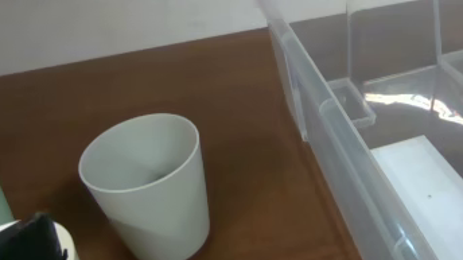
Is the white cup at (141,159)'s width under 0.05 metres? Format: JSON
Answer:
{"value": false}
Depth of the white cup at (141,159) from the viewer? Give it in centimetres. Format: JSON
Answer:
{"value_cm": 32.1}
